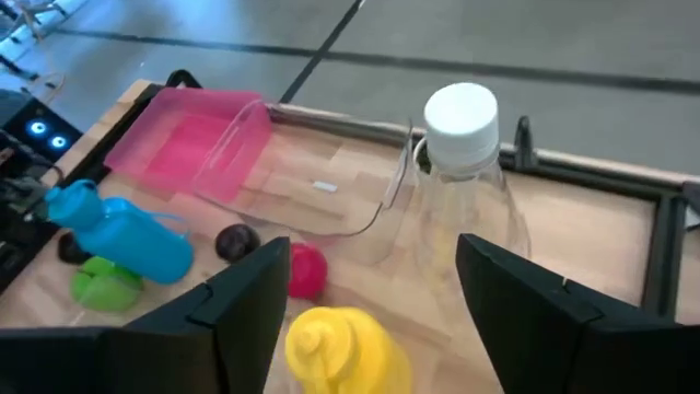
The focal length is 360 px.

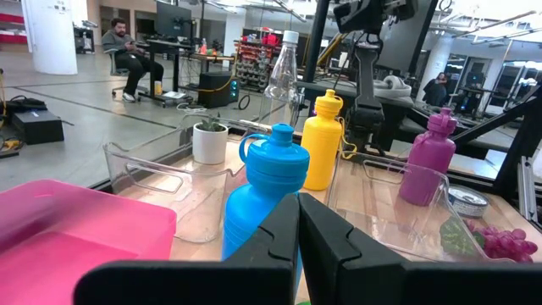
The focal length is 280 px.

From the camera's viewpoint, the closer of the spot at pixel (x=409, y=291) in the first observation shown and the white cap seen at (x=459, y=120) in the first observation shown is the white cap seen at (x=459, y=120) in the first observation shown.
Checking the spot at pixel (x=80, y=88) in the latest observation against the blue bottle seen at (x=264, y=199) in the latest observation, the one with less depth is the blue bottle seen at (x=264, y=199) in the latest observation.
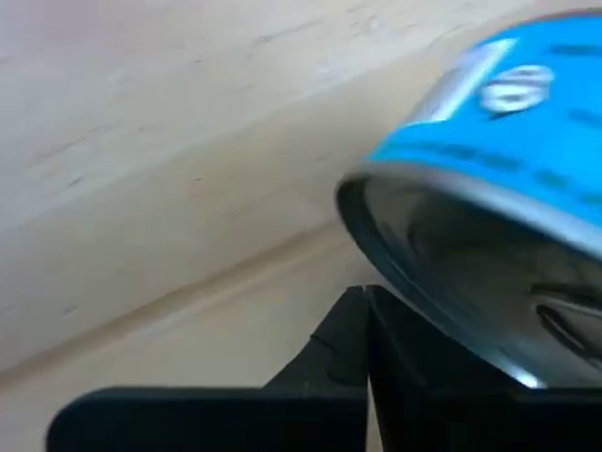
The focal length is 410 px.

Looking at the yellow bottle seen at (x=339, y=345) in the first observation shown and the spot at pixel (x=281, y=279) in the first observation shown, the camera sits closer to the spot at pixel (x=281, y=279) in the first observation shown.
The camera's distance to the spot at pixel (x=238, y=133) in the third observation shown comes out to 104mm.
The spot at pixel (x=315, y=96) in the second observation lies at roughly 1117mm from the camera.
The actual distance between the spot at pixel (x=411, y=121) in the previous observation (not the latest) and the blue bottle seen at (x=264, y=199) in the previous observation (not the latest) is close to 1056mm.
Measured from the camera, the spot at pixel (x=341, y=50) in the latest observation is 106mm away.
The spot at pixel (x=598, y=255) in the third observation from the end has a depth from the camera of 367mm.
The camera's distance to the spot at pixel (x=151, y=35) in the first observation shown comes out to 3219mm.
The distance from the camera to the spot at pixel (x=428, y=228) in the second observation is 477mm.
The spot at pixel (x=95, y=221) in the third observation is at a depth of 102mm.
